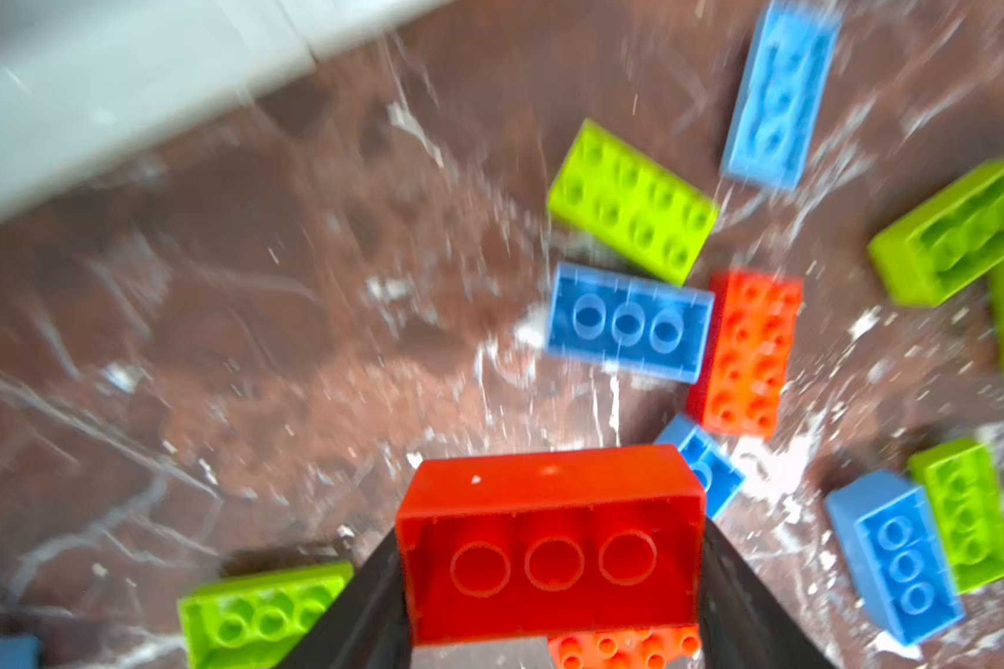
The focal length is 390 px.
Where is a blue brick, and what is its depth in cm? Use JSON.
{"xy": [625, 321], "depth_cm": 16.0}
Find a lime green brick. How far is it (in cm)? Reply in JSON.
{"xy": [956, 472], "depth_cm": 18.6}
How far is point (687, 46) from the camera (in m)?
0.174
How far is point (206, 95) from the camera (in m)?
0.131
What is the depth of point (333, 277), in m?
0.168
